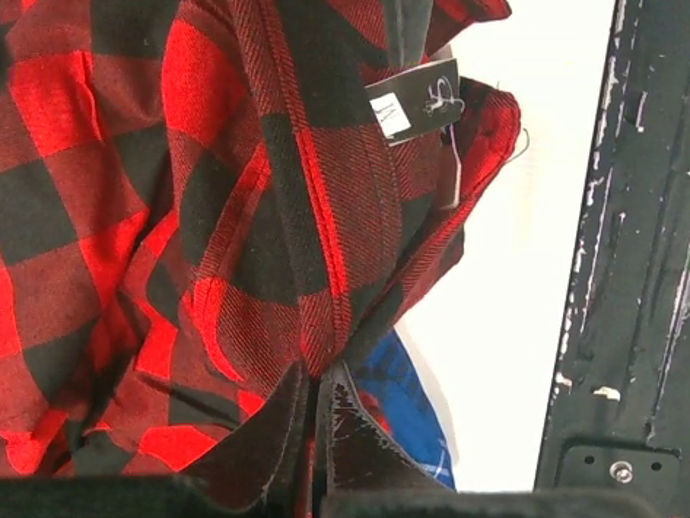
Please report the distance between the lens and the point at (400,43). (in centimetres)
9.0 centimetres
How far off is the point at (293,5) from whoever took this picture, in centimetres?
13.7 centimetres
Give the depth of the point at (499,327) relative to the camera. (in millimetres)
335 millimetres
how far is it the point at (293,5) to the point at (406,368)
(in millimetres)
224 millimetres
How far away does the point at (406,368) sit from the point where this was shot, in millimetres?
318 millimetres
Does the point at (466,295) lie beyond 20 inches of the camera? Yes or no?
no
